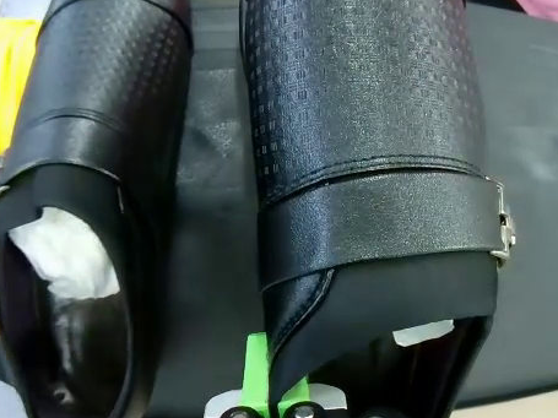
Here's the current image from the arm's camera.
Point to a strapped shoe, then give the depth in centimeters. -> x=369, y=123, 11.3 cm
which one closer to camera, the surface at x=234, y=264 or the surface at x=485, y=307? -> the surface at x=485, y=307
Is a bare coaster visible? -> no
